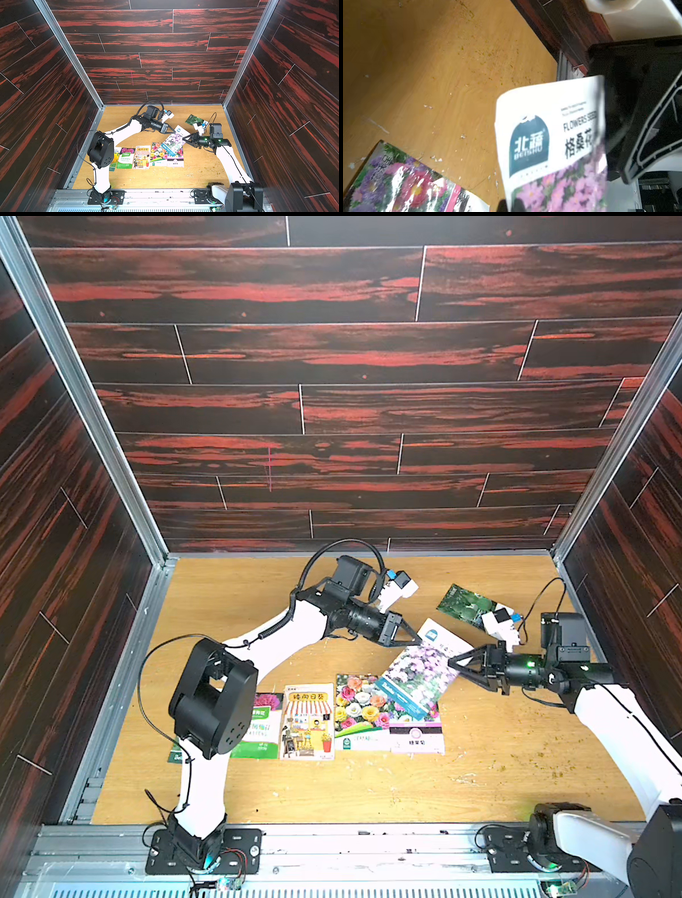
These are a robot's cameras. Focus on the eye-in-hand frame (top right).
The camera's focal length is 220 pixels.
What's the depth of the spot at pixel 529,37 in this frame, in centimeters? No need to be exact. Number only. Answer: 55
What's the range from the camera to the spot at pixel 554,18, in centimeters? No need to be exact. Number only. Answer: 59
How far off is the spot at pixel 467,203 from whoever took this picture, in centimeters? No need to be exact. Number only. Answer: 31
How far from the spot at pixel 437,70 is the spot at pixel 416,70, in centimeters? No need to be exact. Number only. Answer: 3
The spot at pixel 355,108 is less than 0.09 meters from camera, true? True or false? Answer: false
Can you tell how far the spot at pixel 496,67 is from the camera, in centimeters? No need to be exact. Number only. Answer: 42
